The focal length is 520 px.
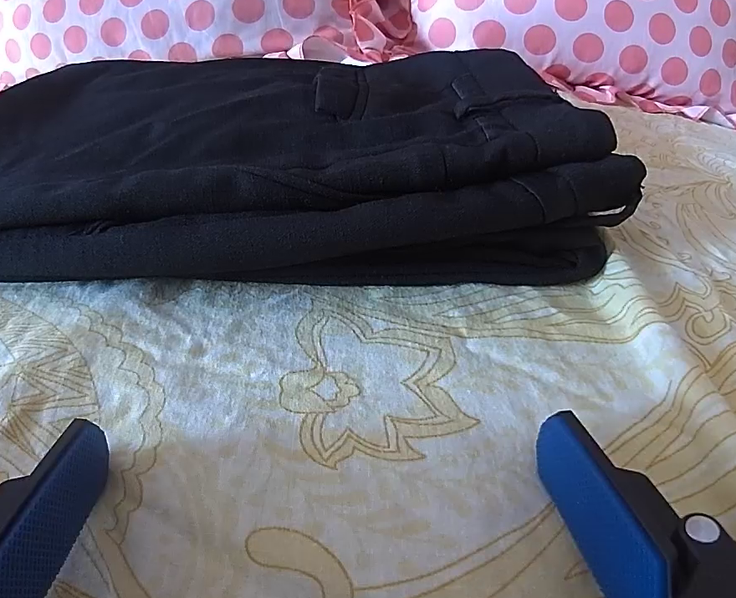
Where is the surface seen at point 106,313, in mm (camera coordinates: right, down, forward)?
(-81, 5, 147)

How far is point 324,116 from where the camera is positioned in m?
0.212

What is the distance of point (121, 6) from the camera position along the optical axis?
0.373m

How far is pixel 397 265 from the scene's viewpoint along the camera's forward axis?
0.525 ft

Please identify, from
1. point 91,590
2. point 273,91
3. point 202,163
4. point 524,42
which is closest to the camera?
point 91,590

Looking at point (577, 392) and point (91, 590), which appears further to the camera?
point (577, 392)

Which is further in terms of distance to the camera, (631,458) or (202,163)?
(202,163)

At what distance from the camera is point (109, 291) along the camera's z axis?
0.155 m

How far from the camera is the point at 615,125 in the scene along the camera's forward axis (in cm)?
32.5

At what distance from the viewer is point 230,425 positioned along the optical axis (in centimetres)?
11.8

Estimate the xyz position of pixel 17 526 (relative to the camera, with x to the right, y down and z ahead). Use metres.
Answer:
(-0.054, 0.037, 0.062)

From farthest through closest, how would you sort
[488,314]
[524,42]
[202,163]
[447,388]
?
1. [524,42]
2. [202,163]
3. [488,314]
4. [447,388]

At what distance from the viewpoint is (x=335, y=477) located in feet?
0.356

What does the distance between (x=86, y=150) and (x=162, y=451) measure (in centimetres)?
15.7

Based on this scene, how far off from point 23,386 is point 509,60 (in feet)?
0.913

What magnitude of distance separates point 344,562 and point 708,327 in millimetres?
136

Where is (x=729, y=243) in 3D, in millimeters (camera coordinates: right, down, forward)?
(171, -23, 198)

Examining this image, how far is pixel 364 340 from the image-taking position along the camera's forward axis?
0.145 meters

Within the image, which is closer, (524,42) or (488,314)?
(488,314)

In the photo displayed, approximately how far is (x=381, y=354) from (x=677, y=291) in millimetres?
112

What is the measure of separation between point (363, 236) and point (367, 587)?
9.5cm

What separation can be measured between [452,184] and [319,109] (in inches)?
3.43

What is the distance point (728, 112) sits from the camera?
0.384 m
